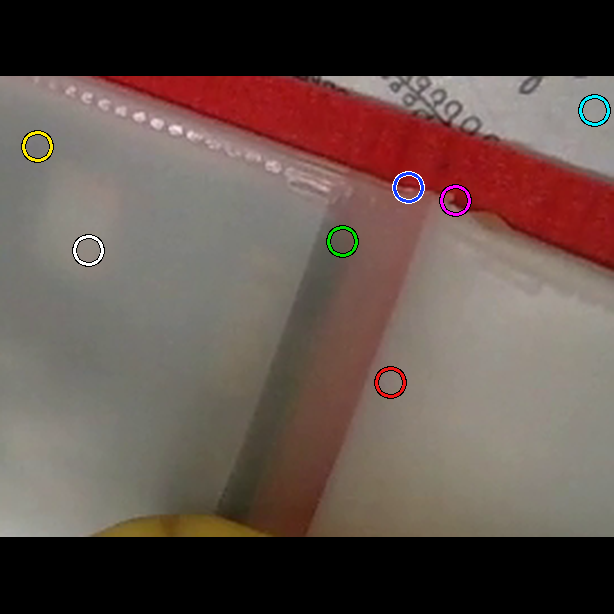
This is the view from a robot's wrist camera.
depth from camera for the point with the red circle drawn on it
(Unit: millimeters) 87 millimetres
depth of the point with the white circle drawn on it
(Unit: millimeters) 95 millimetres
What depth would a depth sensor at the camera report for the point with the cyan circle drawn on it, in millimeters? 77 millimetres
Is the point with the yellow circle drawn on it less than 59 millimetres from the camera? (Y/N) N
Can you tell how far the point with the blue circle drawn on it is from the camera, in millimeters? 83 millimetres
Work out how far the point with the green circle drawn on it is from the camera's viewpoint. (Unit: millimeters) 85 millimetres
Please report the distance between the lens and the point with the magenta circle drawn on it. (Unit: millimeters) 82 millimetres
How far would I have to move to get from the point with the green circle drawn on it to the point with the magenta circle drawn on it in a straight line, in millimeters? 11 millimetres
